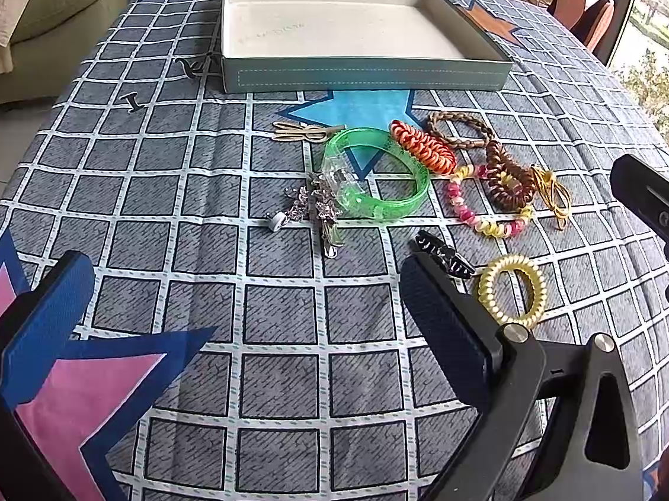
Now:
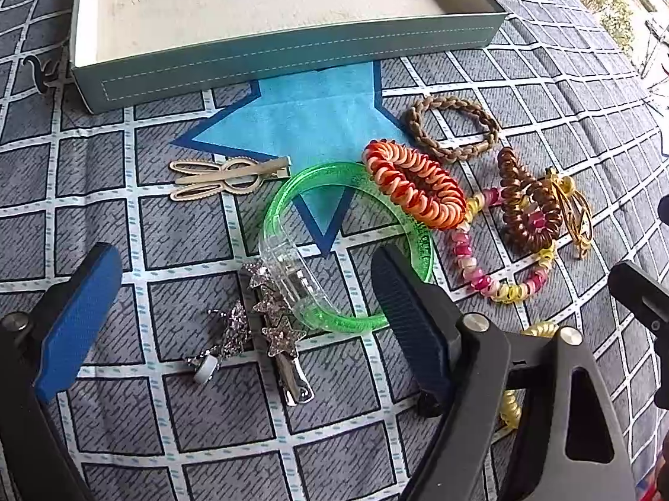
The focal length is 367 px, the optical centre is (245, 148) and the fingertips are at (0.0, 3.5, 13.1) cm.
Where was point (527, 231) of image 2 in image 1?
[507, 194]
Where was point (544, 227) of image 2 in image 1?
[520, 193]
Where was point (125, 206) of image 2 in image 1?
[243, 138]
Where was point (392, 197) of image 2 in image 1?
[407, 150]
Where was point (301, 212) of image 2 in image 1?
[349, 157]
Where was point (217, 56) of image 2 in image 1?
[311, 67]
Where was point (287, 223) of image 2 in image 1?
[340, 159]
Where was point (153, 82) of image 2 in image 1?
[269, 77]
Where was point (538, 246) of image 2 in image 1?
[516, 205]
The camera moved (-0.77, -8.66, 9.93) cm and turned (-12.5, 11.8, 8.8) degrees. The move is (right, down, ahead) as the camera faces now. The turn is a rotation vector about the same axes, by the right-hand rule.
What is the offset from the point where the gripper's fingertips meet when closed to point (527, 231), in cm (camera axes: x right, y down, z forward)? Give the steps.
In image 1: (507, 194)
Lens distortion: too large to triangulate
Depth: about 14.6 cm
Right of the camera: about 14.8 cm
Down from the camera: about 4.3 cm
Offset = (right, down, depth) - fingertips = (14.8, 4.3, 14.6) - (0.0, 3.5, 13.1) = (14.8, 0.8, 1.5) cm
Between the fingers? no
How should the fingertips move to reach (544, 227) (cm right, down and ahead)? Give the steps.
In image 1: (520, 193)
Lens distortion: too large to triangulate
Depth: about 14.3 cm
Right of the camera: about 15.9 cm
Down from the camera: about 4.2 cm
Offset = (right, down, depth) - fingertips = (15.9, 4.2, 14.3) - (0.0, 3.5, 13.1) = (15.9, 0.7, 1.2) cm
Between the fingers? no
